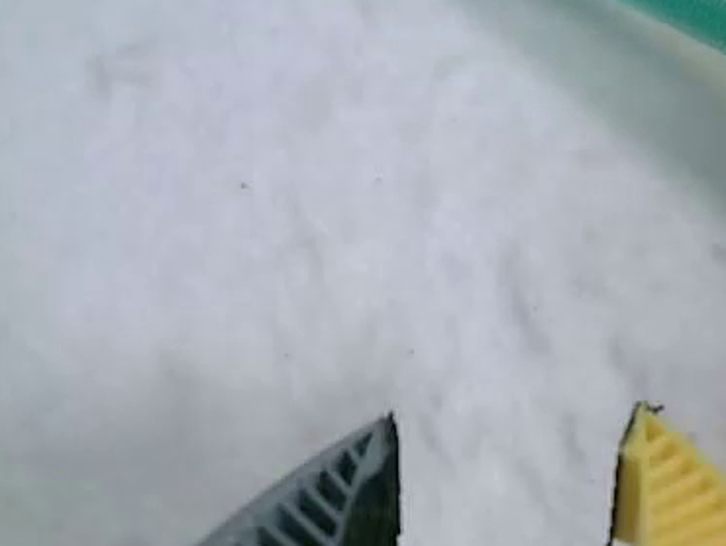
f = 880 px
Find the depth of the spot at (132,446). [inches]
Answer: 7.4 inches
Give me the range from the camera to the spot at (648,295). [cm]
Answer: 18.2 centimetres
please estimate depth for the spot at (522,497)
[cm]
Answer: 17.3 centimetres
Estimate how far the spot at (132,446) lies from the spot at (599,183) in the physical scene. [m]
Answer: 0.114 metres
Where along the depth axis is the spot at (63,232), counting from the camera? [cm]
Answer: 20.6 centimetres
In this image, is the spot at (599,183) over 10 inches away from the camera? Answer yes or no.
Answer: no
